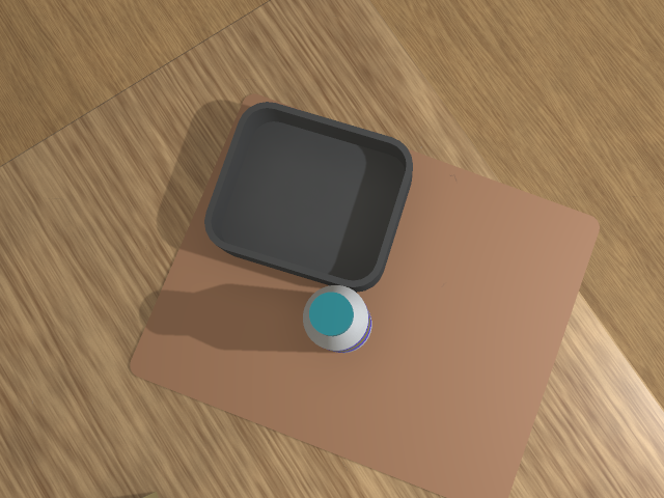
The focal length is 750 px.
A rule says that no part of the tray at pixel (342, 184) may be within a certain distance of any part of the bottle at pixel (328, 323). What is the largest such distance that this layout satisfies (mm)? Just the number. 4
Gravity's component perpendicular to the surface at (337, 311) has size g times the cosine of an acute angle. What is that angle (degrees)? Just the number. 0
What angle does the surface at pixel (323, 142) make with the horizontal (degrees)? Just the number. 0
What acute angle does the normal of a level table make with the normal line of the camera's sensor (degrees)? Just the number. 11
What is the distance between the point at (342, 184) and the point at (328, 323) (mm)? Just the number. 169
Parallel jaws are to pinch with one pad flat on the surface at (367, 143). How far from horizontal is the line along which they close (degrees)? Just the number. 1
